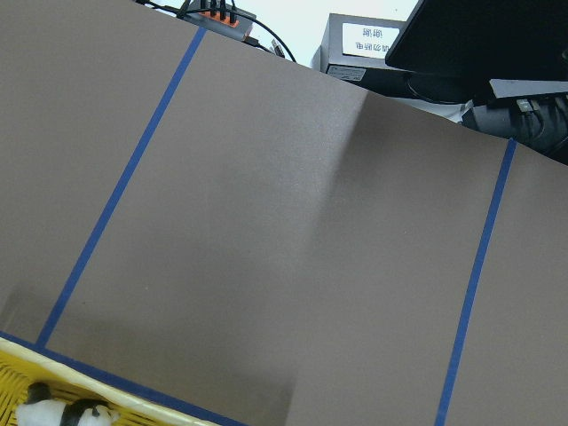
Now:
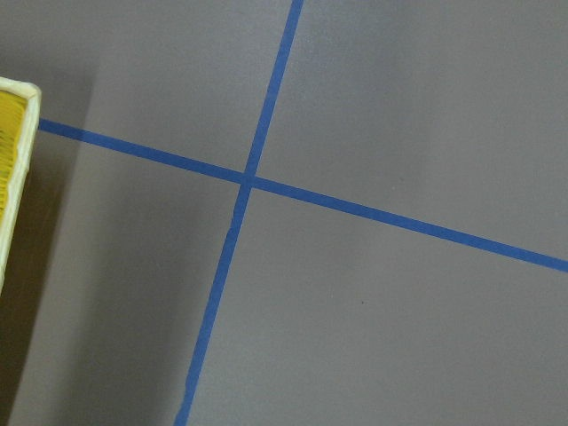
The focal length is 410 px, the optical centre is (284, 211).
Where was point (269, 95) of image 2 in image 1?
[440, 412]
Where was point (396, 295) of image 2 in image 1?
out of view
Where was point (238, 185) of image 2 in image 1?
out of view
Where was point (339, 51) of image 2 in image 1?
[497, 374]
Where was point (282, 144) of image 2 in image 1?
out of view
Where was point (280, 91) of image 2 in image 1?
[449, 409]
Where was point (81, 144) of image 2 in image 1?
out of view
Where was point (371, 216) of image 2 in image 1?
out of view
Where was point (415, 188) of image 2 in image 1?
out of view
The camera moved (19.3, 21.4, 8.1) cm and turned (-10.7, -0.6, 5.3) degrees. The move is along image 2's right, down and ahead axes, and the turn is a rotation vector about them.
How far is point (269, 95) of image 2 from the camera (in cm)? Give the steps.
Same point in image 1: (440, 412)
Lens distortion: small
Without the rotation = (440, 412) rotated by (10.7, 0.6, -5.3) degrees = (448, 311)
Parallax in y = 311 − 95 = 216 px
Pixels from centre = 311 − 211 = 100 px
Depth = (focal length × move down − pixels from centre × move ahead) ÷ parallax = (410 × 21.4 − 100 × 8.1) ÷ 216 = (8774 − 810) ÷ 216 = 7964 ÷ 216 = 36.9 cm
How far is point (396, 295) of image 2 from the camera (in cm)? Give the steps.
Same point in image 1: out of view, so can't triangulate
Depth ≈ 36.5 cm
